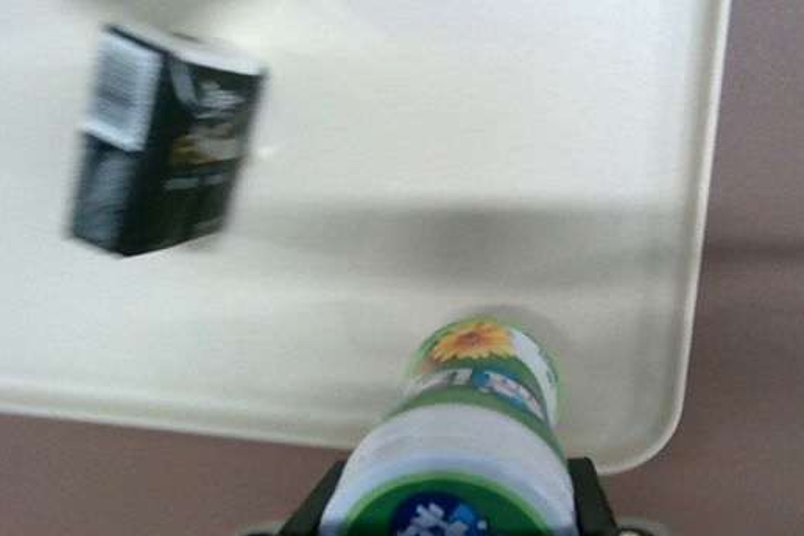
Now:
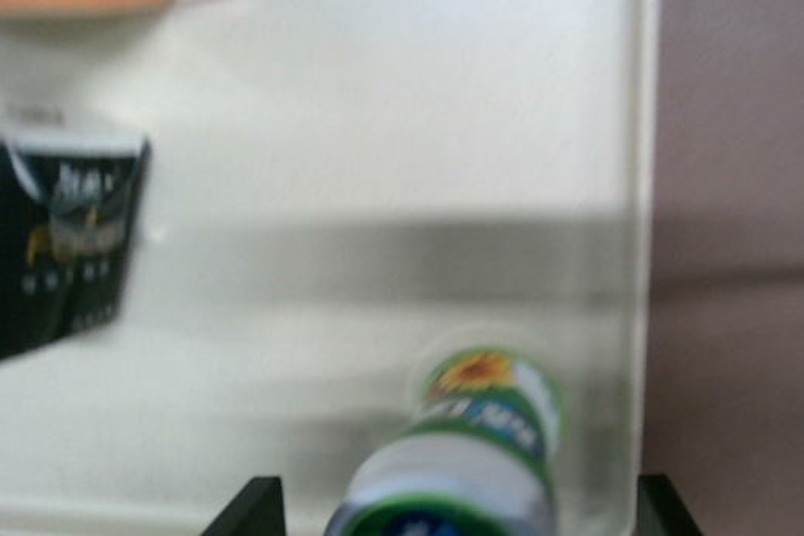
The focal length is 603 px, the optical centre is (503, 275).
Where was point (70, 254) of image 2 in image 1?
[205, 160]
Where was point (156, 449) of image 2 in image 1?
[250, 349]
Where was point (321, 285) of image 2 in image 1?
[413, 204]
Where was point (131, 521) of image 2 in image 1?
[222, 414]
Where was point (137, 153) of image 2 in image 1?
[258, 76]
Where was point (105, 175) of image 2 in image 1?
[237, 92]
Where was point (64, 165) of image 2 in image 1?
[211, 81]
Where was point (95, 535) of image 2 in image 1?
[190, 424]
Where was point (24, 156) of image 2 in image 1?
[185, 69]
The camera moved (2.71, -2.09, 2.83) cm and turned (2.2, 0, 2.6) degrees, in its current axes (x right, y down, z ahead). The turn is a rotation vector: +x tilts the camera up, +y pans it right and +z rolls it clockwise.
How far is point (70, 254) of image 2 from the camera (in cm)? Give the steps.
Same point in image 1: (205, 160)
Lens distortion: small
Without the rotation = (205, 160) rotated by (-2.2, 0, -2.6) degrees = (202, 197)
Disparity in x = 202 - 70 = 132 px
Pixels from centre = 202 - 503 = -301 px
Depth = (focal length * move right - pixels from centre * move ahead) / disparity = (603 * 2.71 - (-301) * 2.83) / 132 = (1634.13 - (-851.83)) / 132 = 2485.96 / 132 = 18.8 cm
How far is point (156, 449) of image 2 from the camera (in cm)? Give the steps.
Same point in image 1: (250, 349)
Lens distortion: small
Without the rotation = (250, 349) rotated by (-2.2, 0, -2.6) degrees = (253, 384)
Disparity in x = 253 - 156 = 97 px
Pixels from centre = 253 - 503 = -250 px
Depth = (focal length * move right - pixels from centre * move ahead) / disparity = (603 * 2.71 - (-250) * 2.83) / 97 = (1634.13 - (-707.5)) / 97 = 2341.63 / 97 = 24.1 cm
